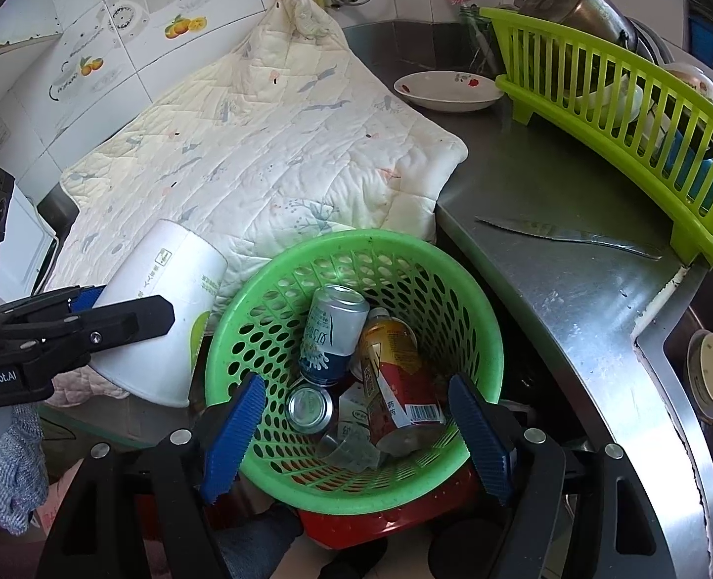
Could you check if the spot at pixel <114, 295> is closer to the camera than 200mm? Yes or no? Yes.
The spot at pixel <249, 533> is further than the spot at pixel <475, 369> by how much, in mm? 245mm.
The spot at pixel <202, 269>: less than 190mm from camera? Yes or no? Yes.
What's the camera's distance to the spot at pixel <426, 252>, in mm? 293mm.
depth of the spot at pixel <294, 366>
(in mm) 399mm.
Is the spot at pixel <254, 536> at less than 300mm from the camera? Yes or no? No.
